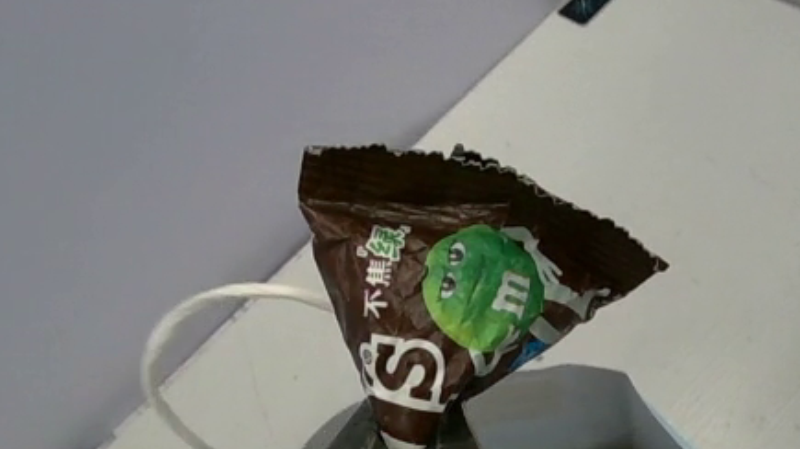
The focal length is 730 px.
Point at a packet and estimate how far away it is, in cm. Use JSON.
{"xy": [458, 271], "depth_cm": 11.2}
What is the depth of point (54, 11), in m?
0.38
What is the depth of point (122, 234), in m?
0.49
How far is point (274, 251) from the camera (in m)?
0.61
